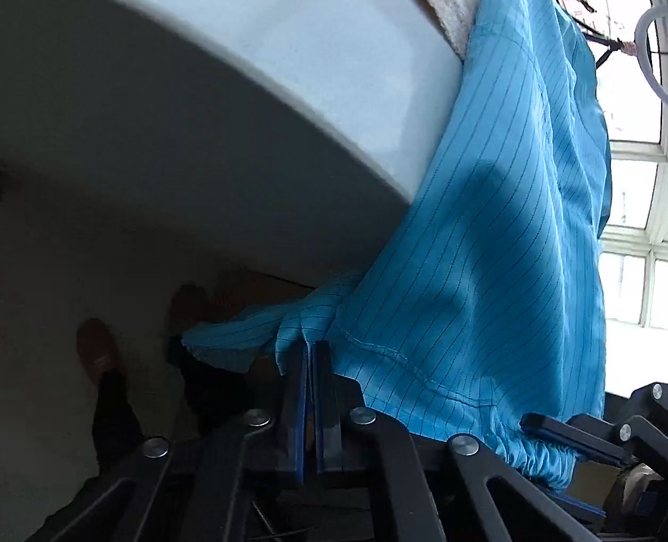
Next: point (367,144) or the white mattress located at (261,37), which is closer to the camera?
the white mattress located at (261,37)
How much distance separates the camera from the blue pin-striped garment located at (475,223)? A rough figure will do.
4 inches
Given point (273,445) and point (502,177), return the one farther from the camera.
point (502,177)
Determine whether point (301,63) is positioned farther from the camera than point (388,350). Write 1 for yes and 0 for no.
0
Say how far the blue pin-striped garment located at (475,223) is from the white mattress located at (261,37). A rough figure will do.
3 inches
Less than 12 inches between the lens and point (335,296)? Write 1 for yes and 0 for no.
1
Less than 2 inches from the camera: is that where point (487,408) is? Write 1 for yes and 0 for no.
0
